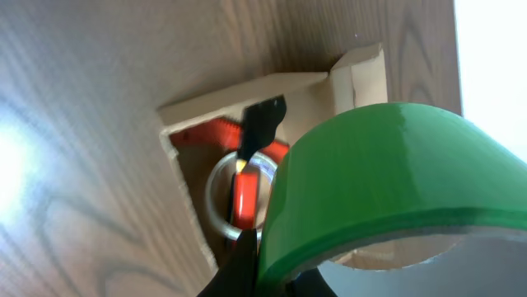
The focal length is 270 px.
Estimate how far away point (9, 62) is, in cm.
20.5
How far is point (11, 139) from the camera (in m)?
0.219
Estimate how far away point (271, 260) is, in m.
0.067
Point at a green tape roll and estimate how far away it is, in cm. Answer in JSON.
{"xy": [396, 172], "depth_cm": 6.5}
